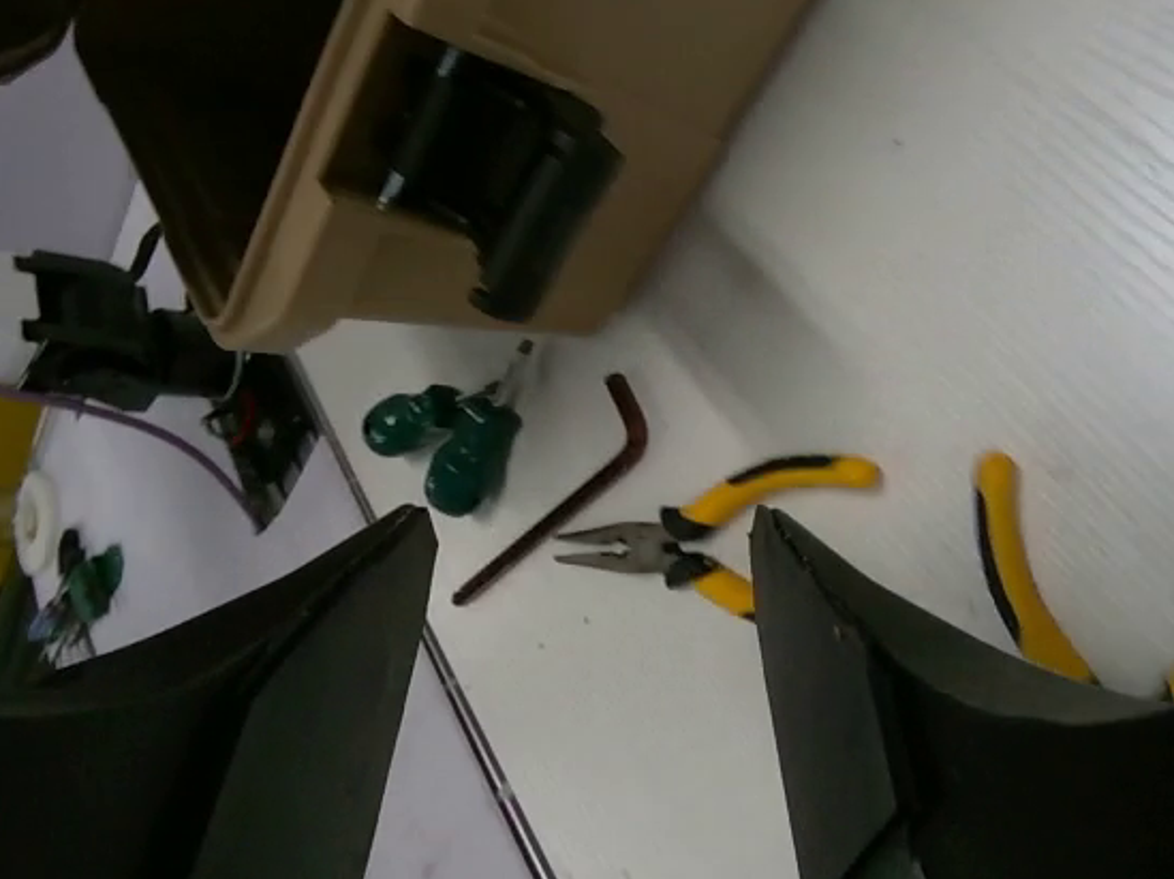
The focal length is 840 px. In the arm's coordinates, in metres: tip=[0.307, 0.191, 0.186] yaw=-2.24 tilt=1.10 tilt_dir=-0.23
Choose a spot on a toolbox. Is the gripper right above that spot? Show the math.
Toolbox: at (409, 114)
Spot straight below the gripper: (941, 505)
Offset right in the picture ≈ -0.087 m
Offset up in the picture ≈ 0.107 m
Picture right, in the arm's axes = (cos(yaw), sin(yaw)) = (cos(-2.24), sin(-2.24)) = (-0.620, -0.784)
Picture up, in the arm's axes = (-sin(yaw), cos(yaw)) = (0.784, -0.620)
Move = offset right × picture right + offset up × picture up = -0.087 × (-0.620, -0.784) + 0.107 × (0.784, -0.620) = (0.138, 0.002) m
Goal = tip + move = (0.307, 0.191) + (0.138, 0.002) = (0.445, 0.193) m
Length of the move = √(0.138² + 0.002²) = 0.138 m
Lined up (within 0.02 m)? 0.138 ≥ 0.02, so no
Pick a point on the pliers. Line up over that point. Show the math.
Pliers: at (649, 546)
Spot straight below the gripper: (941, 505)
Offset right in the picture ≈ -0.121 m
Offset up in the picture ≈ -0.019 m
Picture right, in the arm's axes = (cos(yaw), sin(yaw)) = (cos(-2.24), sin(-2.24)) = (-0.620, -0.784)
Picture up, in the arm's axes = (-sin(yaw), cos(yaw)) = (0.784, -0.620)
Move = offset right × picture right + offset up × picture up = -0.121 × (-0.620, -0.784) + (-0.019) × (0.784, -0.620) = (0.060, 0.107) m
Goal = tip + move = (0.307, 0.191) + (0.060, 0.107) = (0.367, 0.298) m
Length of the move = √(0.060² + 0.107²) = 0.123 m
Lined up to begin with (within 0.02 m)? 0.123 ≥ 0.02, so no
